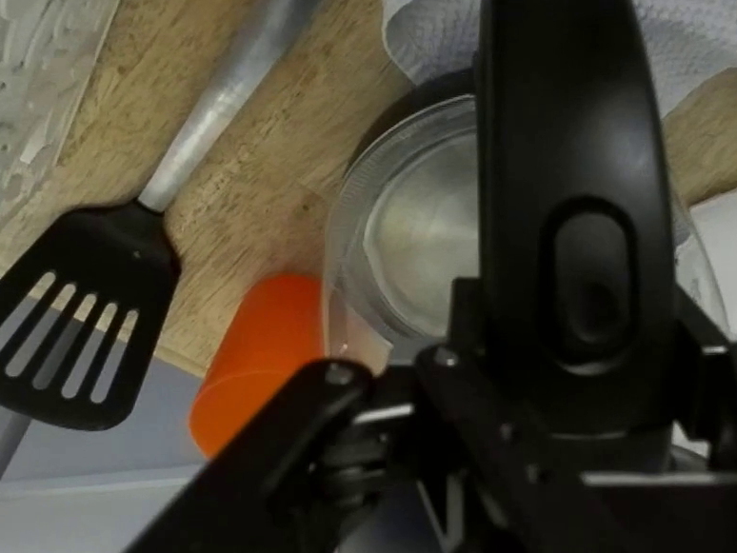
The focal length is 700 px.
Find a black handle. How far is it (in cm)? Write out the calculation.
Position in the image: (572, 177)
Edge pixels: (480, 190), (666, 177)
Size in the image = √((666 − 480)² + (190 − 177)²) = 186 px
Actual size ≈ 3.7 cm
Depth = focal length × actual size / size in the image = 700 × 3.7 / 186 = 13.9 cm
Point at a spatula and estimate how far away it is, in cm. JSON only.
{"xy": [103, 260], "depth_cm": 34.7}
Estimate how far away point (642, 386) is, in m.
0.136
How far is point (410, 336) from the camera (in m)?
0.218
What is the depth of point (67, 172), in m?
0.323
